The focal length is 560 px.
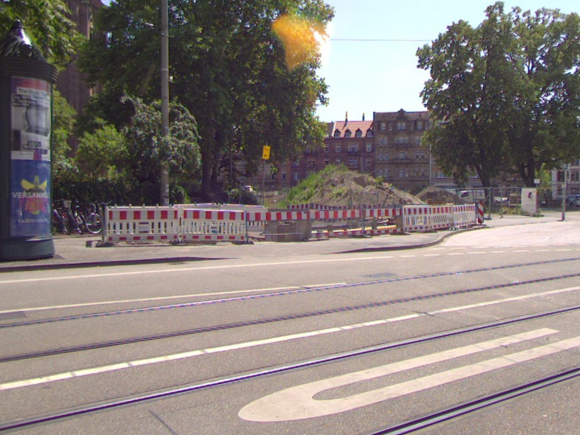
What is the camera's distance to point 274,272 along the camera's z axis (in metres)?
10.3

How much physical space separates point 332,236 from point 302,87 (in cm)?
1555

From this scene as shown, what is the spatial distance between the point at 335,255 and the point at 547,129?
1981 inches

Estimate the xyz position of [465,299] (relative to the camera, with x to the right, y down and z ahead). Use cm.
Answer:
(239, 106, 774)

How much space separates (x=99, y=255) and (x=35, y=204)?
181 centimetres

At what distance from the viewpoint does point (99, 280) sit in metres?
9.73

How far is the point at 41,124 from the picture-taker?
42.5 ft

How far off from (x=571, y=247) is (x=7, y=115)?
14309 millimetres

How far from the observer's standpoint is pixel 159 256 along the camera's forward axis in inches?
525

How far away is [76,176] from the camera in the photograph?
865 inches

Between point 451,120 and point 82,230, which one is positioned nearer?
point 82,230

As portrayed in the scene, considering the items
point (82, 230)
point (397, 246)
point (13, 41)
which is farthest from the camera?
point (82, 230)

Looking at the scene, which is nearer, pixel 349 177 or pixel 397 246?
pixel 397 246

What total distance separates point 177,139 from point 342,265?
519 inches

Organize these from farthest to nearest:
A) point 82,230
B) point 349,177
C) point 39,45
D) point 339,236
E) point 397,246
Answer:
point 349,177
point 82,230
point 339,236
point 397,246
point 39,45

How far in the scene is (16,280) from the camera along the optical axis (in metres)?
9.64

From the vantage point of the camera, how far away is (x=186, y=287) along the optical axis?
8.73m

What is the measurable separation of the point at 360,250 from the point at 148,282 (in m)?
6.99

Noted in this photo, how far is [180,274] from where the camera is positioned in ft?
33.9

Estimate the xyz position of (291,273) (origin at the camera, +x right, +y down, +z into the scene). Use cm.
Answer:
(3, 97, 1025)

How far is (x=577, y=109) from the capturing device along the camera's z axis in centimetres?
5678

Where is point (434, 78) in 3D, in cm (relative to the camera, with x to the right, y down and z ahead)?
(1601, -1474, 6144)

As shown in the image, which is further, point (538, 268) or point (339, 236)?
point (339, 236)
